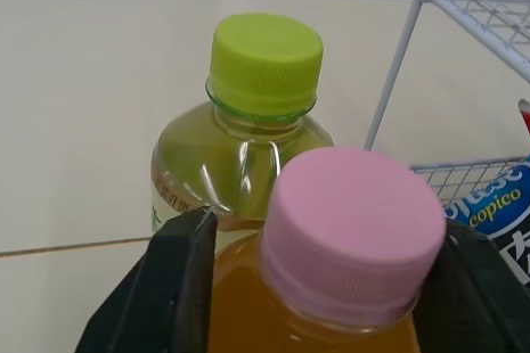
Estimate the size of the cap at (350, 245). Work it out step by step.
Real size ~ 3.2 cm
Endpoints: (331, 320), (374, 152)
Size in pixels = sqrt((374 - 331)**2 + (320 - 152)**2) = 173 px
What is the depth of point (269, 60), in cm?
10.7
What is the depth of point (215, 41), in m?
0.114
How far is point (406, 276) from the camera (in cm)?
7.1
